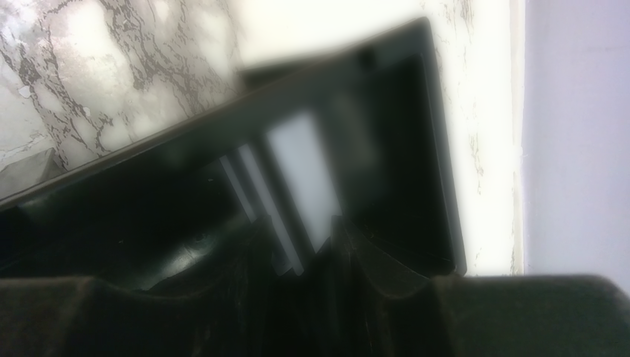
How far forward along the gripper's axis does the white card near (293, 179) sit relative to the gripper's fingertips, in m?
0.029 m
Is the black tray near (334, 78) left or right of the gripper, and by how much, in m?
0.012 m right
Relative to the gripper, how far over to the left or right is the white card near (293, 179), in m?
0.005 m left
